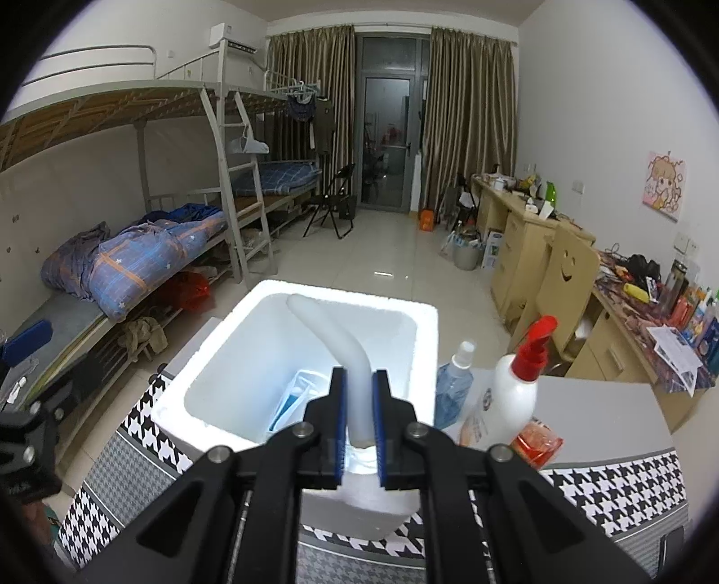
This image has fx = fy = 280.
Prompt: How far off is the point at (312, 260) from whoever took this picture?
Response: The depth is 236.8 cm.

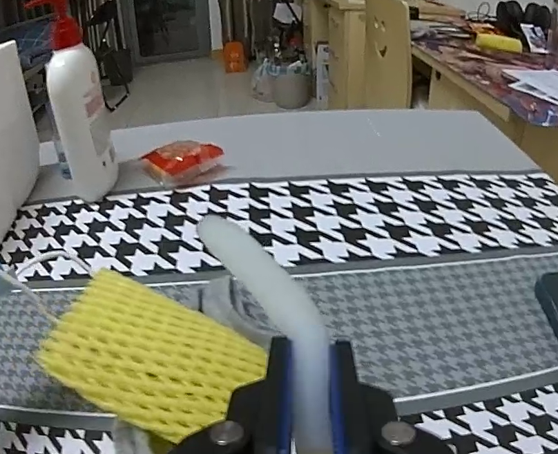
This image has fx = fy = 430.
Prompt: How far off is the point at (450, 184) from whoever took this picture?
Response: The depth is 38.2 cm.

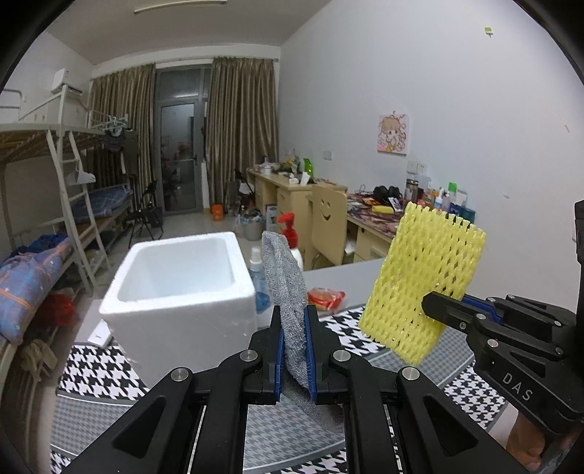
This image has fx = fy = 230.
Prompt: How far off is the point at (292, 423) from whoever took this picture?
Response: The depth is 22.6 cm.

